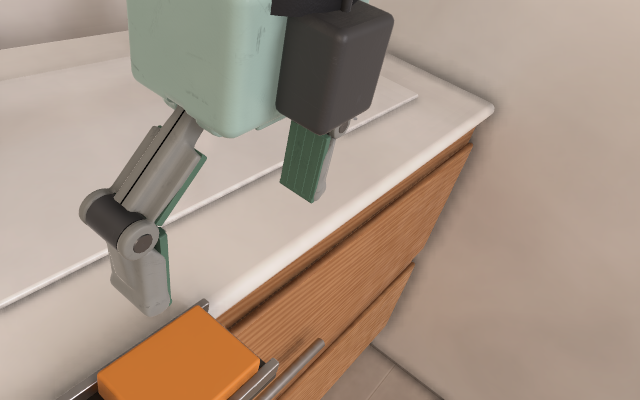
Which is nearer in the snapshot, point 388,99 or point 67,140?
point 67,140

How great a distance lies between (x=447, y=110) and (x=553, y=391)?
0.73 meters

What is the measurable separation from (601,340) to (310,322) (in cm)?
68.5

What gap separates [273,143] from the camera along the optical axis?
0.65 meters

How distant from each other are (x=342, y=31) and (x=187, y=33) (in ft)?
0.15

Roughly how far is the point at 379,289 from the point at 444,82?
17.75 inches

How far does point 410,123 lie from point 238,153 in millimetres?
330

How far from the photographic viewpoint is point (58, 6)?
94.7 cm

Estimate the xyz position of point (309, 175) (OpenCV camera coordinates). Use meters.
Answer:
(-0.006, -0.013, 0.261)

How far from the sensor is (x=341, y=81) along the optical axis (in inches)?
5.80

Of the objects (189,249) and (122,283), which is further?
(189,249)

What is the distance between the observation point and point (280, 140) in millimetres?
663

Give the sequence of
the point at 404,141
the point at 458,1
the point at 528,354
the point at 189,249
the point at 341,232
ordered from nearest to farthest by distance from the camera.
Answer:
the point at 189,249 → the point at 341,232 → the point at 404,141 → the point at 458,1 → the point at 528,354

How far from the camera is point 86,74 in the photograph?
0.69 m

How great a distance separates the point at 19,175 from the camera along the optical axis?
49.7 centimetres

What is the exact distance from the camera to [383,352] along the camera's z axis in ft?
4.74

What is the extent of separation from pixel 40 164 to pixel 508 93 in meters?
0.81

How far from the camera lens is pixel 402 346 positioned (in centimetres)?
138.5

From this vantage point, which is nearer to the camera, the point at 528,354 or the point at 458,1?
the point at 458,1

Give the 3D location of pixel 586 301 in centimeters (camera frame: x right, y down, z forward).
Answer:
(55.4, 21.1, 100.6)

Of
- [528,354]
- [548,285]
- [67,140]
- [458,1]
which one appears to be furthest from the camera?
[528,354]

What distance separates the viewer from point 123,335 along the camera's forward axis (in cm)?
39.2

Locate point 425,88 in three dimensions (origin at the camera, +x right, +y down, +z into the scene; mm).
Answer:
(207, -219, 949)
